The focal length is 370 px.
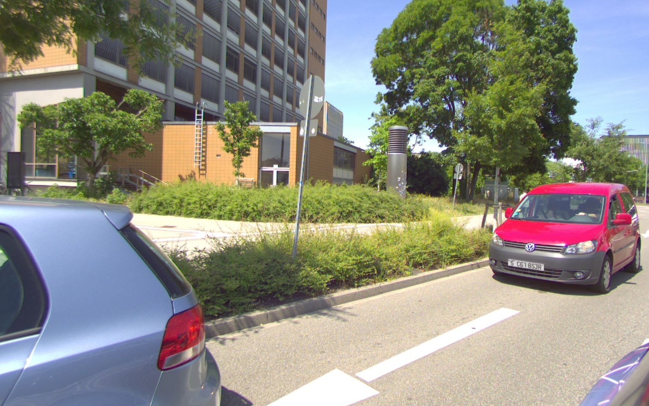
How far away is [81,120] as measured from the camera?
19.2 m

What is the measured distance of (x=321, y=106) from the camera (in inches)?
202

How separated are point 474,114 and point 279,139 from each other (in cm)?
1725

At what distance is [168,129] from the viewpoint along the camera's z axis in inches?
952

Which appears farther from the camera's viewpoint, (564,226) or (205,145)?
(205,145)

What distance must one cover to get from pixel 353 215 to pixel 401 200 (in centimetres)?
316

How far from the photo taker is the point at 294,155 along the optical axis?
22251 mm

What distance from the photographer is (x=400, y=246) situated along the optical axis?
21.7ft

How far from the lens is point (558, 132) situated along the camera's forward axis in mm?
30611

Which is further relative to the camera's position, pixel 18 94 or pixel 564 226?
pixel 18 94

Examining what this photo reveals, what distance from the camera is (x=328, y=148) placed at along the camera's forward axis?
2704 centimetres

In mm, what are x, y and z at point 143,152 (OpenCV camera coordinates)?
(-10184, -2702, 20526)

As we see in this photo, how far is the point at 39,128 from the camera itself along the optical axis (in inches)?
743

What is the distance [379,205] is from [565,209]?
808 cm

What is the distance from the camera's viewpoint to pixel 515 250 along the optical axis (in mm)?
6271

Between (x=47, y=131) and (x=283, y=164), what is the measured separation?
14.0 m

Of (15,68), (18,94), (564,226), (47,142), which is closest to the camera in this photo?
(15,68)

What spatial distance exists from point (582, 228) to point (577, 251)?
40cm

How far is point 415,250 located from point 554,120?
106 ft

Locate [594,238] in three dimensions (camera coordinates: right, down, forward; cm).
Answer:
(420, 53, 583)

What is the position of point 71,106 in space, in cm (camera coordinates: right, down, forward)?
(-1340, -492, 1920)

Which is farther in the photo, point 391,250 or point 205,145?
point 205,145

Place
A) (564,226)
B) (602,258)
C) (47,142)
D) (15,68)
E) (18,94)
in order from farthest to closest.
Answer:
(18,94) > (47,142) > (564,226) > (602,258) > (15,68)
